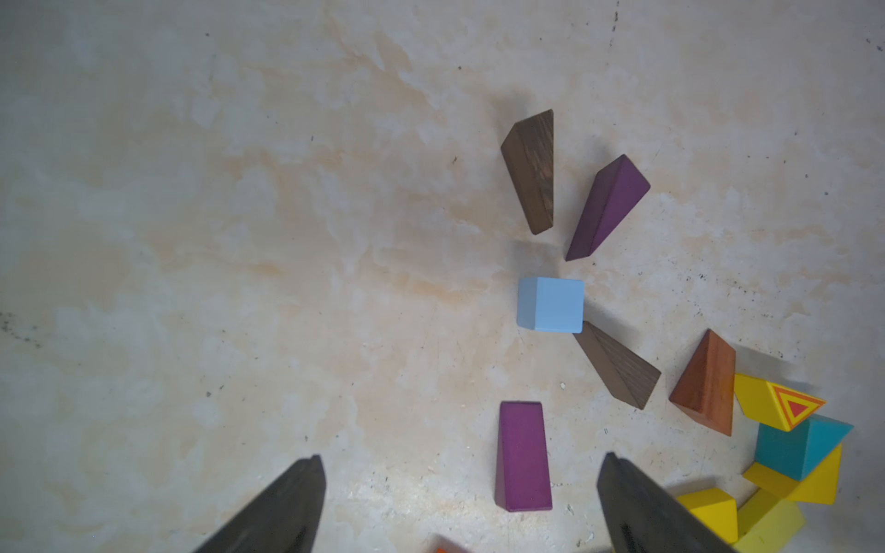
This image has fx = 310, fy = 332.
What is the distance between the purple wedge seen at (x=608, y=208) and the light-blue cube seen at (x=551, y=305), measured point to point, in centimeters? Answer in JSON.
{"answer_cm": 6.6}
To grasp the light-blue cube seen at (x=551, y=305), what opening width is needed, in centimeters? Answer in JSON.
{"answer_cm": 3.8}
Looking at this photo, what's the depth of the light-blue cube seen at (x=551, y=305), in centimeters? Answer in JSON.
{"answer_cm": 17.9}
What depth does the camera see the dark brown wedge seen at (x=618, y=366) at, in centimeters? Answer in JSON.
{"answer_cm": 18.6}
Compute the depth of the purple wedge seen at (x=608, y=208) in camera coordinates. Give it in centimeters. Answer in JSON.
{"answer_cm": 18.5}
